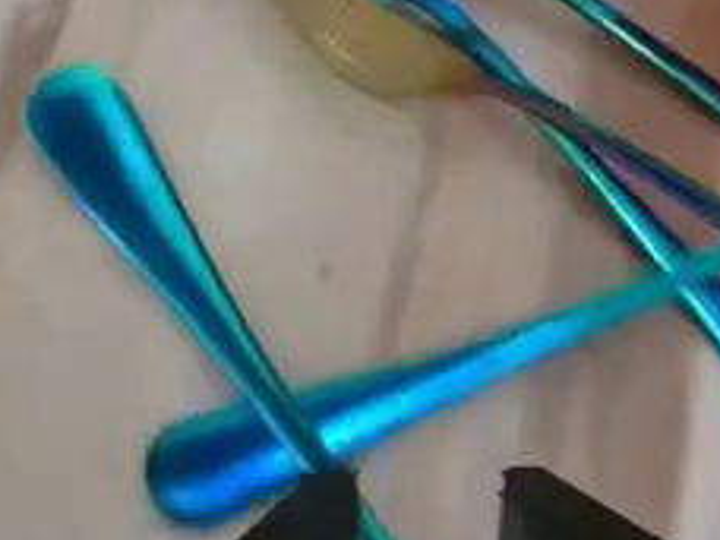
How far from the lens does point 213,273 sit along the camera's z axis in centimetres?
18.1

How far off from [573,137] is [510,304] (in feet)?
0.12

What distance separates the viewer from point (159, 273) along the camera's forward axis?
0.18 metres

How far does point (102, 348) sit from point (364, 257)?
5.0 cm

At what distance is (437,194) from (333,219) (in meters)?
0.02

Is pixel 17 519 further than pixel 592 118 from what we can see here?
No

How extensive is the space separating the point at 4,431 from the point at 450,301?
0.08 metres

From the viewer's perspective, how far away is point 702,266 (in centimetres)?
19.5

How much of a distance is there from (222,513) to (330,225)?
0.06 m

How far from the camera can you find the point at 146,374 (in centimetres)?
17.4

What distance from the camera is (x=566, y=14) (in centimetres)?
21.7

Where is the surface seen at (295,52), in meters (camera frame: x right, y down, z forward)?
(-0.013, -0.042, 0.203)

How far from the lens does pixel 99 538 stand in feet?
0.53

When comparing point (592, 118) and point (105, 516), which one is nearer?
point (105, 516)

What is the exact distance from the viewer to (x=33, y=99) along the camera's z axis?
18.9cm

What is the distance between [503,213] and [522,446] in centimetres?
4.5

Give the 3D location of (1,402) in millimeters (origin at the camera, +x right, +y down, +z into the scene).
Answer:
(-60, 22, 168)

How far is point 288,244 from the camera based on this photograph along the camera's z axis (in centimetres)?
18.7

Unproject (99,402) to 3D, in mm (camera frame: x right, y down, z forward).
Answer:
(-44, 22, 171)

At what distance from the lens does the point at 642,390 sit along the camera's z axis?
0.19 metres
